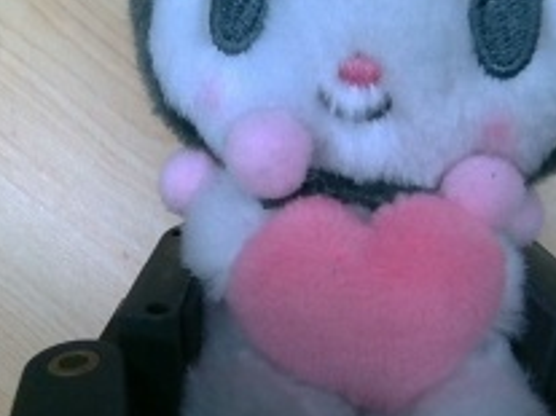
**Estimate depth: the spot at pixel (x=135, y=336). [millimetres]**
About 73 mm.

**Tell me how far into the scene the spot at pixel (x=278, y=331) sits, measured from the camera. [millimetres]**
About 70 mm.

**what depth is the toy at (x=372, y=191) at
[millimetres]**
About 74 mm.

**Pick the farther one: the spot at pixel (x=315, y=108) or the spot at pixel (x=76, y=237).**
The spot at pixel (x=76, y=237).

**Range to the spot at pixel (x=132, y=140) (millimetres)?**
About 191 mm.

